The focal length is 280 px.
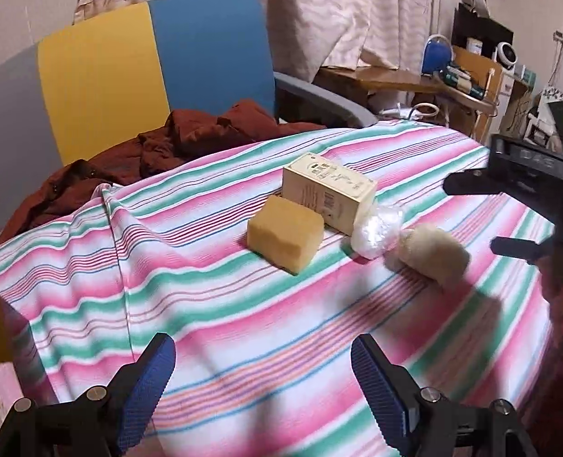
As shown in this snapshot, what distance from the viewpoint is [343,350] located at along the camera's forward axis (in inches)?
8.04

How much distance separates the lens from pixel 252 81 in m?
0.860

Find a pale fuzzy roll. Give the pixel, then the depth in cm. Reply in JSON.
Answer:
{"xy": [436, 251], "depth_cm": 24.0}

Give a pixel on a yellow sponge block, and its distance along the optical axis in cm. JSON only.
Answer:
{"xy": [285, 237], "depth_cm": 25.3}

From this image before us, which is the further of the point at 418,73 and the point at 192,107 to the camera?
the point at 418,73

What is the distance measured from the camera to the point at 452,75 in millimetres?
1245

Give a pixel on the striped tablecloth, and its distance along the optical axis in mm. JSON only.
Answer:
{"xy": [223, 306], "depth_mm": 230}

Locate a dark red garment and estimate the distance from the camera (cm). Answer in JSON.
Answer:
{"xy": [160, 146], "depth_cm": 63.0}

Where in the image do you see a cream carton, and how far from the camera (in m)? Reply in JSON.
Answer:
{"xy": [328, 192], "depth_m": 0.290}

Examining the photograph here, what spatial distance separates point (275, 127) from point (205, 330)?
36.5 centimetres

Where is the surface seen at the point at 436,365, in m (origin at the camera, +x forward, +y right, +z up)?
(0.189, 0.133, -0.110)

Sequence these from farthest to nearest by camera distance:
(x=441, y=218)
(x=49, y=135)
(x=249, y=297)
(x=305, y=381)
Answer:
(x=49, y=135), (x=441, y=218), (x=249, y=297), (x=305, y=381)

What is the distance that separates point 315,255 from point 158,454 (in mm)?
227

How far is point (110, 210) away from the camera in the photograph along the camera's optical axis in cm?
30.1

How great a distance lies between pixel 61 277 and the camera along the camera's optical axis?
245mm

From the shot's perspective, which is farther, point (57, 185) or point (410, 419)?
point (57, 185)

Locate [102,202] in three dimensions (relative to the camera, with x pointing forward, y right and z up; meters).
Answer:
(0.344, -0.255, 0.044)

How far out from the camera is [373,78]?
856 millimetres

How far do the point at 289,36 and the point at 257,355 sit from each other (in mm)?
1015

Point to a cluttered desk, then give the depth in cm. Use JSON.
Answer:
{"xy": [429, 82], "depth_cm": 99.0}

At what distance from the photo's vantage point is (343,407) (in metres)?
0.168

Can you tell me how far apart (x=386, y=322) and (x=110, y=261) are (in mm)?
283

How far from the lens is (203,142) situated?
523mm
